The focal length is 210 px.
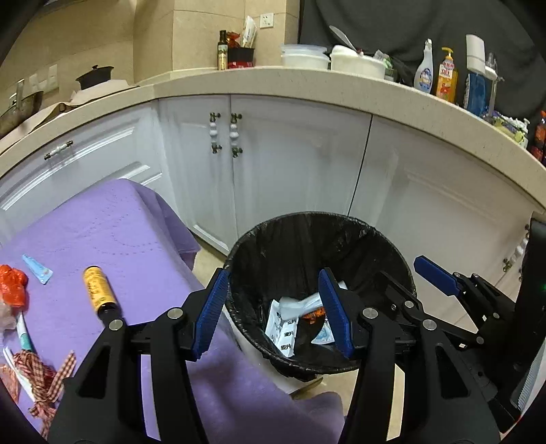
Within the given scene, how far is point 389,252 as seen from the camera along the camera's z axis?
12.20 inches

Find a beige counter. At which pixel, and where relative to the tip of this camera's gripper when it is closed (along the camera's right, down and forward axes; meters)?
(307, 82), offset (0.059, -0.278, 0.180)

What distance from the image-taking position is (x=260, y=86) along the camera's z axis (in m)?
0.37

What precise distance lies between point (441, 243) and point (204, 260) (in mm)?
907

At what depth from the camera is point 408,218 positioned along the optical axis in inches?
14.02

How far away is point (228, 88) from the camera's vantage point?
1.348 ft

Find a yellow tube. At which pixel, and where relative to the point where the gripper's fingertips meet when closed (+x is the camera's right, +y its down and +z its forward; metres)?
[99,287], offset (-0.148, 0.022, -0.005)

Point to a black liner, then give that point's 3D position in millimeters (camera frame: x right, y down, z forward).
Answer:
(259, 239), at (-23, 30, 340)

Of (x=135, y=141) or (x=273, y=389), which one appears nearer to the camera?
(x=273, y=389)

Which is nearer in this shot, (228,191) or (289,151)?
(289,151)

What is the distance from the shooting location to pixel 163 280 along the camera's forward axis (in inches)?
6.55

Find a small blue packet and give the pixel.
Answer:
(38, 269)

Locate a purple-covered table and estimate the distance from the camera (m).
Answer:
[113,222], 0.221 m

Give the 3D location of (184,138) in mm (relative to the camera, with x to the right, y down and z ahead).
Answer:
(-309, -282, 636)

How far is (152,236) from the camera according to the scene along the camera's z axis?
8.28 inches

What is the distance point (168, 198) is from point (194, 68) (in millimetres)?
614

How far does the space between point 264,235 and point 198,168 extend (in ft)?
1.49

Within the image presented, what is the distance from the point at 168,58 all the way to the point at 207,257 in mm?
937

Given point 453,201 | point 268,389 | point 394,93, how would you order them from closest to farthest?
1. point 268,389
2. point 394,93
3. point 453,201

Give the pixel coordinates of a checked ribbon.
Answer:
[44,379]

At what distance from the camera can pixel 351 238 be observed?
36.3 cm

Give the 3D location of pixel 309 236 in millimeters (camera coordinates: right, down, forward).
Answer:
(64, 28, 382)

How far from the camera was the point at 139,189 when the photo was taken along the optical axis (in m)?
0.33
